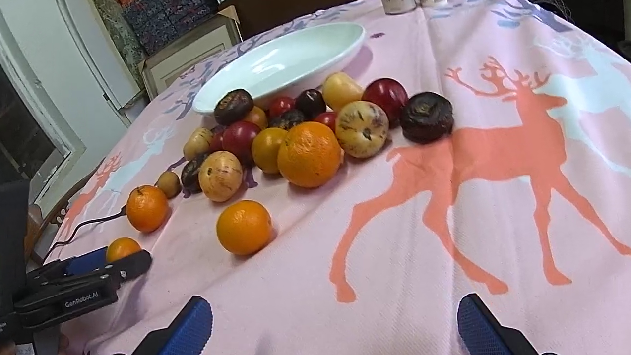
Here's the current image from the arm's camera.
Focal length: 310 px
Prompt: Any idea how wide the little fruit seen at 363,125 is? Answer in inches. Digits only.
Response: 1.5

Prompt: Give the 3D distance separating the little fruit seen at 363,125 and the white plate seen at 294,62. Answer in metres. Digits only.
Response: 0.285

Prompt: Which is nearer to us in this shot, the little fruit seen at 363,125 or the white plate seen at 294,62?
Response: little fruit

